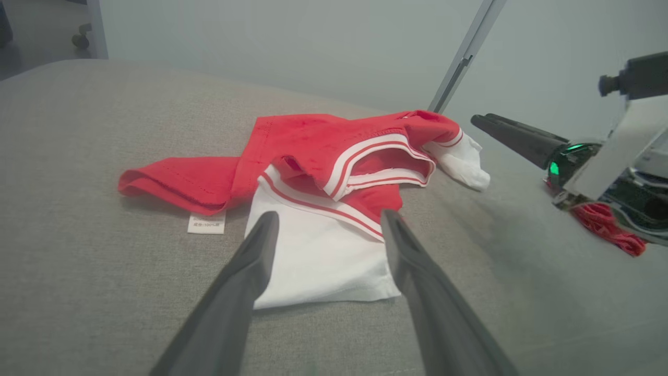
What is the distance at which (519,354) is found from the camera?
21.8cm

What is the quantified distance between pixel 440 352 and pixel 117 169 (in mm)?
263

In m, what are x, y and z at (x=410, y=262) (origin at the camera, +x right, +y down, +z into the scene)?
(0.023, 0.018, 0.075)

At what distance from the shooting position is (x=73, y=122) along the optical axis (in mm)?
239

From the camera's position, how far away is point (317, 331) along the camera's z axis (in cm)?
17.9

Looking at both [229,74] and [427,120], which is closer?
[427,120]

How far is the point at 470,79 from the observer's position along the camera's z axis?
2.756 feet

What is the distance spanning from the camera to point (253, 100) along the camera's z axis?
37.7 centimetres

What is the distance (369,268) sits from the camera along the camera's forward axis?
0.666ft

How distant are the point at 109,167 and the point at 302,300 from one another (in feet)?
0.642

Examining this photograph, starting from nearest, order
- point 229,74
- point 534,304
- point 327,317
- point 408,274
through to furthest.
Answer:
point 408,274 < point 327,317 < point 534,304 < point 229,74

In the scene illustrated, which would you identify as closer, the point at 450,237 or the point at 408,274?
the point at 408,274

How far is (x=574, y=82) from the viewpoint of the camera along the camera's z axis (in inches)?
34.44

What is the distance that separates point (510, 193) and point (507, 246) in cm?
13.6

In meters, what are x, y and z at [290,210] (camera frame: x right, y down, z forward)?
(-0.037, 0.009, 0.216)

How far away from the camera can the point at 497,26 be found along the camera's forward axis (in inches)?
28.95

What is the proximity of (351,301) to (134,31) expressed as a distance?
2.724 feet

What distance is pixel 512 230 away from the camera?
1.047 ft

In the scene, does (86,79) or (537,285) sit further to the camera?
(86,79)

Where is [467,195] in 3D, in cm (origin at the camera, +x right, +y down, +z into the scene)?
(17.9, -0.7, 34.1)

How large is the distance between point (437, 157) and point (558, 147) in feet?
0.544

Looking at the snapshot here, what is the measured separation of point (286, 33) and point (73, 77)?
1.670 feet

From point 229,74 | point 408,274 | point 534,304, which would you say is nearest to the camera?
point 408,274
